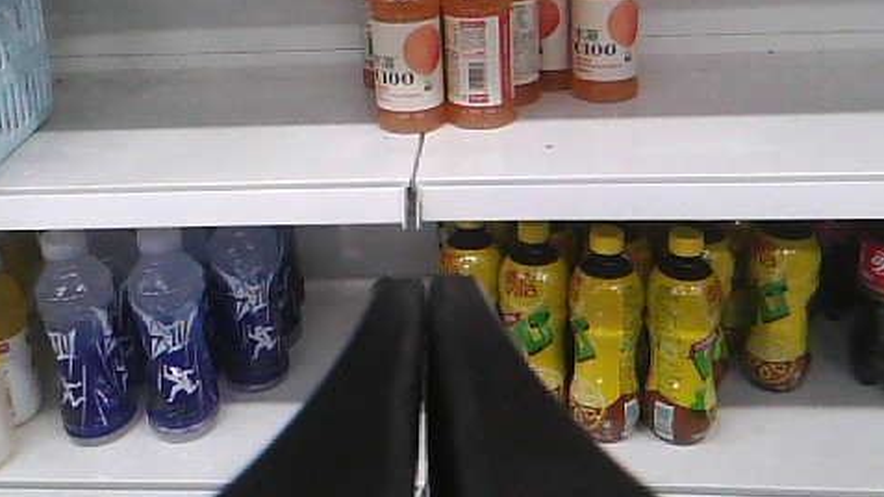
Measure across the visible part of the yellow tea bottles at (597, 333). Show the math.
Physical span ≈ 6.3 cm
Edge pixels: (570, 333), (641, 334)
Span in the image = √((641 - 570)² + (334 - 333)²) = 71 px
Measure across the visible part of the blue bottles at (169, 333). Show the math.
Physical span ≈ 6.1 cm
Edge pixels: (140, 337), (206, 329)
Span in the image = √((206 - 140)² + (337 - 329)²) = 66 px
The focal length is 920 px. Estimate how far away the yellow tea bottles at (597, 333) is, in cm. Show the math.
Depth = focal length × physical span / span in the image = 920 × 6.3 / 71 = 81.6 cm
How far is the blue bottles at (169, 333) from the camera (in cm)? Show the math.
Depth = focal length × physical span / span in the image = 920 × 6.1 / 66 = 85.0 cm
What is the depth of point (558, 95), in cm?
90.7
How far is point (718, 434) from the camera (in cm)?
86.8
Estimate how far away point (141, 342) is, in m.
0.923
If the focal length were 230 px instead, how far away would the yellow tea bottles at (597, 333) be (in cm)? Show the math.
Depth = focal length × physical span / span in the image = 230 × 6.3 / 71 = 20.4 cm
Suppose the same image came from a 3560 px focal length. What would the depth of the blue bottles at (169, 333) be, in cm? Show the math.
Depth = focal length × physical span / span in the image = 3560 × 6.1 / 66 = 329.0 cm
